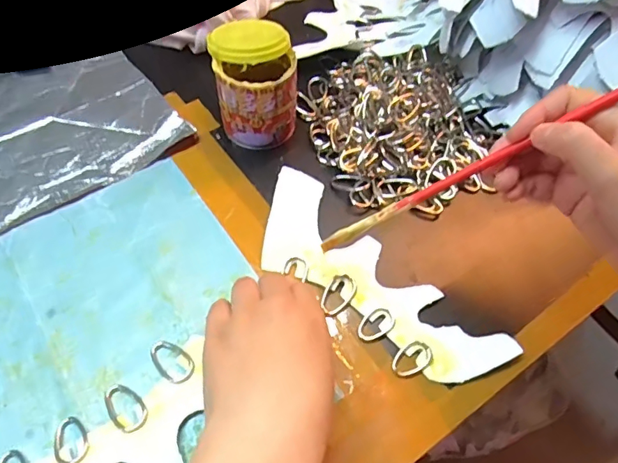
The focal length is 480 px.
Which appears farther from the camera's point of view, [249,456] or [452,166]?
[452,166]

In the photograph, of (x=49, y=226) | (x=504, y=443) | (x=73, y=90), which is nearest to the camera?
(x=49, y=226)

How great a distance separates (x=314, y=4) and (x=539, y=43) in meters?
0.255

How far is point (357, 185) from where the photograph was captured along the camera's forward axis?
1.309ft

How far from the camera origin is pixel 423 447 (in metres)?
0.302

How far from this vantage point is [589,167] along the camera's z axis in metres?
0.249

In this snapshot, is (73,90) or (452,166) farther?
(73,90)

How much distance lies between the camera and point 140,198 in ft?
1.282

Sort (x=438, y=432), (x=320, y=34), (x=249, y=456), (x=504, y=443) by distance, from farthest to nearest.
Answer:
(x=504, y=443)
(x=320, y=34)
(x=438, y=432)
(x=249, y=456)

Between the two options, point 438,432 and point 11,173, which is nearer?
point 438,432

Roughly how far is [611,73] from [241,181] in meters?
0.304

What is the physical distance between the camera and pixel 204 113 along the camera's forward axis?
0.444 m

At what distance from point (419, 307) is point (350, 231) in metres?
0.077

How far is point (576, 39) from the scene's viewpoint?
1.285 feet

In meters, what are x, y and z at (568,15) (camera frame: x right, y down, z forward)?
(0.208, -0.174, 0.389)

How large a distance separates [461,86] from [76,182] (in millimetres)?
360

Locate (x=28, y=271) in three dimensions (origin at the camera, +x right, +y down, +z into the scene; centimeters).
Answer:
(-20.3, 2.9, 35.0)

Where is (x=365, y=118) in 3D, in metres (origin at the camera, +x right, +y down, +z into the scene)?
(0.048, -0.097, 0.415)

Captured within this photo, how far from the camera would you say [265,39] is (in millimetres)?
383

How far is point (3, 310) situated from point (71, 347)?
0.058 meters

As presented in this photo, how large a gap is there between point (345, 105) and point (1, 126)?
0.998 feet

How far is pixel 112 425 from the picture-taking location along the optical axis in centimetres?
29.4

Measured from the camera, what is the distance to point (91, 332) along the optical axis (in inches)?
12.90
